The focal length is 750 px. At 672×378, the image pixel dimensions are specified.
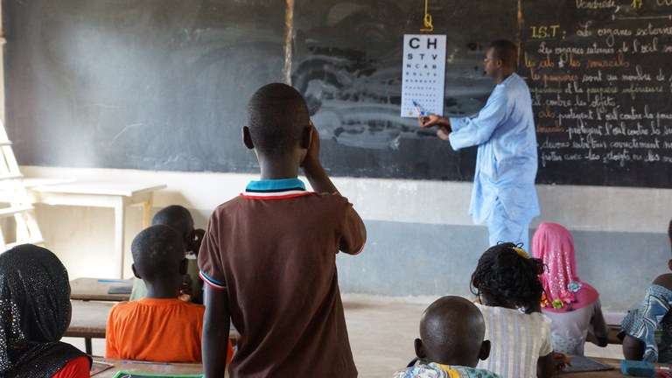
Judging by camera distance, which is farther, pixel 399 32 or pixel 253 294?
pixel 399 32

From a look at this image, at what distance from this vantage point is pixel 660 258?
4832 mm

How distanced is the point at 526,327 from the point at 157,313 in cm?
99

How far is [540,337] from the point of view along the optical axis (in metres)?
1.99

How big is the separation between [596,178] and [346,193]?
1.65 meters

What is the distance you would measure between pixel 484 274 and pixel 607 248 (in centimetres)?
307

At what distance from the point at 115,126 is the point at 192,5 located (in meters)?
1.03

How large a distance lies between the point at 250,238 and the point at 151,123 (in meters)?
4.00

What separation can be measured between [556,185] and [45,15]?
375cm

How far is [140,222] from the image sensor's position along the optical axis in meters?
5.40

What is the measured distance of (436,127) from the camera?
4.98 meters

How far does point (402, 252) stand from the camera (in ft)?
16.8

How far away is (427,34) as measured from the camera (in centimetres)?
493

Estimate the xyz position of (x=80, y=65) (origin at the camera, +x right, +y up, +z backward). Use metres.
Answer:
(-1.84, 0.89, -5.38)

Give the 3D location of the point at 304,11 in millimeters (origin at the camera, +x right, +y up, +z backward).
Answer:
(-210, 1197, -5055)

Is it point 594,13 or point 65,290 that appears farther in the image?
point 594,13

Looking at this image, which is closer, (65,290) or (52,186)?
(65,290)

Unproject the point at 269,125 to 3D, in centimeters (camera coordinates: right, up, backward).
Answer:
(-14, 13, -153)

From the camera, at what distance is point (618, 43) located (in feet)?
15.6

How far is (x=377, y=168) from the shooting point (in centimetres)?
510

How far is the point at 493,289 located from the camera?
2.08 metres
